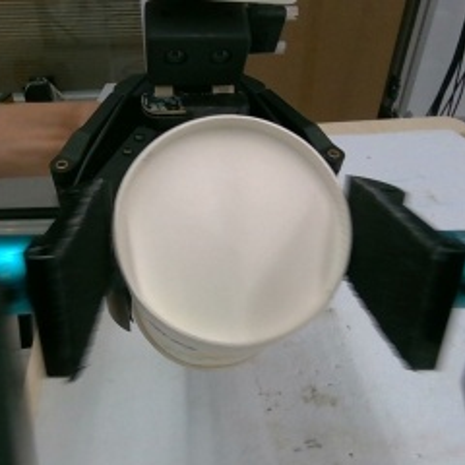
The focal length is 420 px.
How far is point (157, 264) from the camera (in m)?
0.098
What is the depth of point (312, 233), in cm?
9.9
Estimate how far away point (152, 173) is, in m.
0.102
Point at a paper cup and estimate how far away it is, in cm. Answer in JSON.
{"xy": [231, 219], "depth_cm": 9.9}
